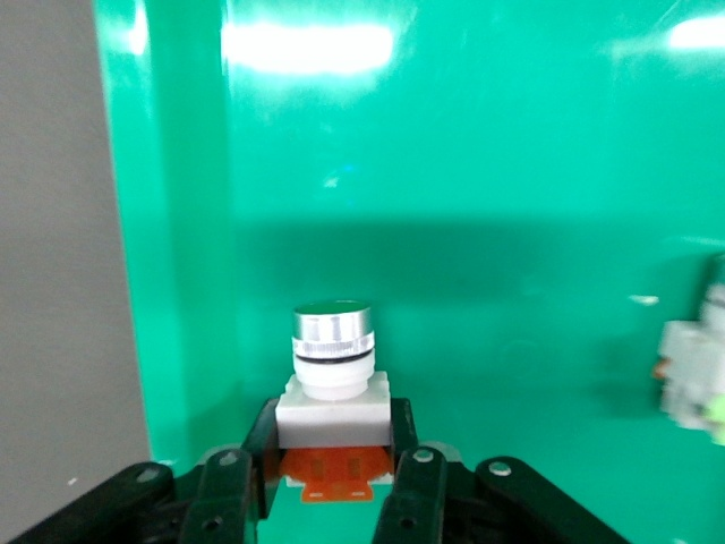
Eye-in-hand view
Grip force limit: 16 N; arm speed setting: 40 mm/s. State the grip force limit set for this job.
16 N

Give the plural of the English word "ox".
Oxen

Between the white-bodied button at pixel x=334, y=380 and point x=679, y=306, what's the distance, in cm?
Just about 13.2 cm.

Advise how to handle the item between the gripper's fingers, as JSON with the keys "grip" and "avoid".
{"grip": "hold the square white body with light, even pressure", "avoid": "pressing on the round cap or bending the orange part"}

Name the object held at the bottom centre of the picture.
A push-button switch

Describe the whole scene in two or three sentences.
A black two-fingered gripper holds a push-button with a silver ring, a white body and an orange part over a shiny green surface. Another white part is partly visible at the right edge. A plain grey surface lies along the left side, and bright lights reflect off the green.

